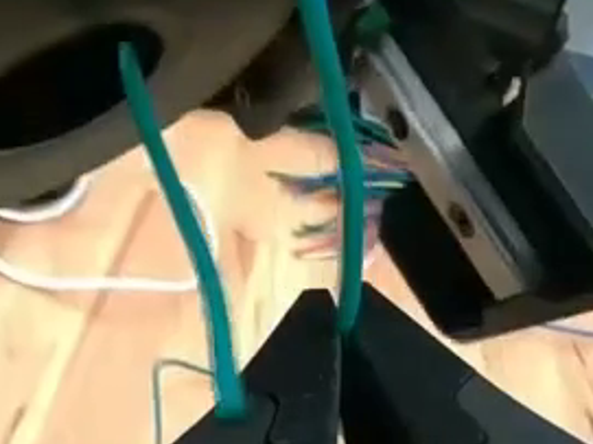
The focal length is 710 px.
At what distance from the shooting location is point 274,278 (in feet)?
1.378

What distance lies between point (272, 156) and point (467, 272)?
0.386 m

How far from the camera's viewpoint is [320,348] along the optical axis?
8.2cm

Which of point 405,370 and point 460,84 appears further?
point 460,84

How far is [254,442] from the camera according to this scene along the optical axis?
6.1 centimetres

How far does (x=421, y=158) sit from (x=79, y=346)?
0.270m

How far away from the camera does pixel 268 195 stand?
0.482m

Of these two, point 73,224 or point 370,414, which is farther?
point 73,224

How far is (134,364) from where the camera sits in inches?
13.79

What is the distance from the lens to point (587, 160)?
0.106 m

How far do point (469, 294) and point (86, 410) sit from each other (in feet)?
0.777

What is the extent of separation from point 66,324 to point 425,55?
0.285 metres

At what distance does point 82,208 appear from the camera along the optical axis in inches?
16.83

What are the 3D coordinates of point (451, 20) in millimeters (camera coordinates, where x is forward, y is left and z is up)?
(117, -26, 33)

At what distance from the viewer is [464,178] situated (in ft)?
0.395

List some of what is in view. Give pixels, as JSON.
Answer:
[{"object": "teal cord", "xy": [191, 243]}]

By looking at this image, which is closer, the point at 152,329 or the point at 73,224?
the point at 152,329

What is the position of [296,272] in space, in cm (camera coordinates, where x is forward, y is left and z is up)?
(43.0, 0.0, -3.0)
